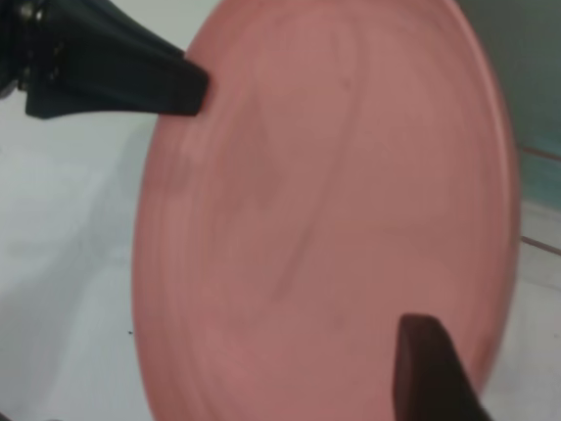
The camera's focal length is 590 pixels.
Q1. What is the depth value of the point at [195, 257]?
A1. approximately 33.0cm

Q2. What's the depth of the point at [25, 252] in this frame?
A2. approximately 55.5cm

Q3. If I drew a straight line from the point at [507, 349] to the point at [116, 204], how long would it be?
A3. approximately 33.0cm

